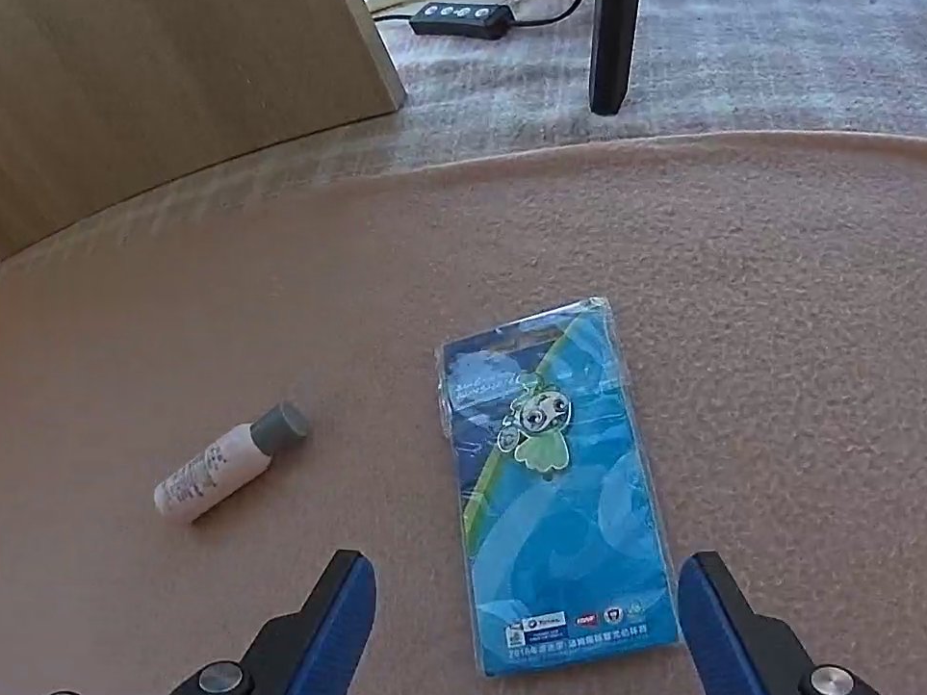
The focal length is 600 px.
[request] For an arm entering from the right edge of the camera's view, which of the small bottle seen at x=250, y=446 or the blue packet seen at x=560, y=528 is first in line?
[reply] The blue packet.
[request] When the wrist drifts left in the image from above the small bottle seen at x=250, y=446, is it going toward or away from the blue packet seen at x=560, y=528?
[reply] Away from.
